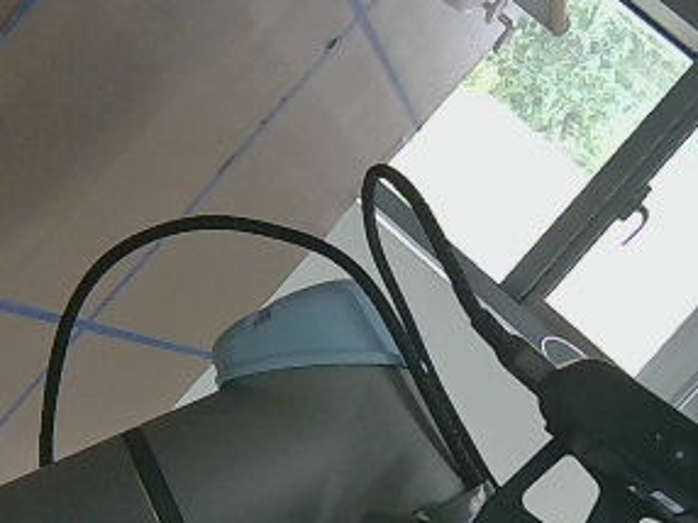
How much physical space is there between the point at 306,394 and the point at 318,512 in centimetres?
4.8

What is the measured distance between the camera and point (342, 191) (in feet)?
4.646

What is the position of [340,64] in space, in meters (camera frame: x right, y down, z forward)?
(-0.007, -0.194, 1.146)

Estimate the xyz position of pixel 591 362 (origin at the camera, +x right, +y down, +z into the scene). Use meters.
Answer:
(0.078, 0.033, 0.360)

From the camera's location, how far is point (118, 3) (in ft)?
2.601

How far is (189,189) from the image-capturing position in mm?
1073

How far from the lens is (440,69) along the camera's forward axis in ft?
4.536

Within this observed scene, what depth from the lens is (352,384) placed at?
468 millimetres

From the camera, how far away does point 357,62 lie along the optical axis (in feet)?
3.849

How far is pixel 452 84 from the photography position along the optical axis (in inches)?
57.45

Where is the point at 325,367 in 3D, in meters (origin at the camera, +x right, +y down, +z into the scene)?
(-0.009, 0.044, 0.470)

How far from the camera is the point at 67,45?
782 mm

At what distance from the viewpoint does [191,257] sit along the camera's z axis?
1.187m

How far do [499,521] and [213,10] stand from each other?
0.618 metres

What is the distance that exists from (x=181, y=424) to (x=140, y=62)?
0.467 meters

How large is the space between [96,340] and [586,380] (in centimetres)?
85.5
